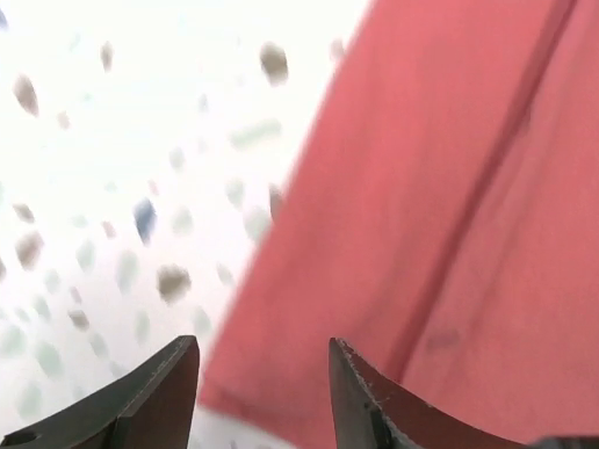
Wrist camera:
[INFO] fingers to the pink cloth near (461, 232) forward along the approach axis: 8.9 cm
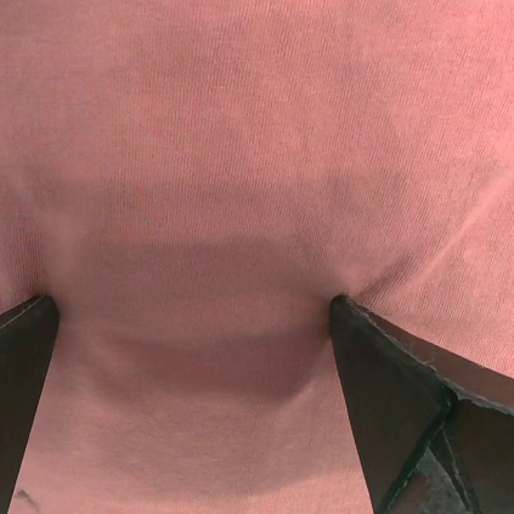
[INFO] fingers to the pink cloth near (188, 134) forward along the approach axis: 2.4 cm
